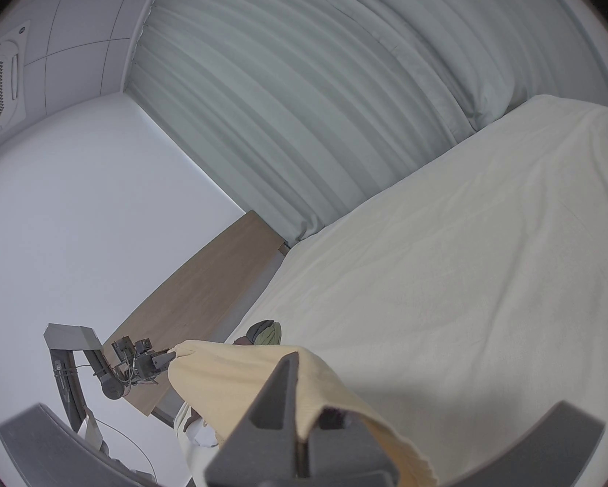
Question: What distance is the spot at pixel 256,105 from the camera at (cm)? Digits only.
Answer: 103.3

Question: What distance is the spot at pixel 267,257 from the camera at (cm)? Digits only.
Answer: 144.4

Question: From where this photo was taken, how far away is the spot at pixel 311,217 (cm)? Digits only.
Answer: 142.7

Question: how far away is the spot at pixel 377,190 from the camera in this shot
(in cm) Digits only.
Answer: 110.7

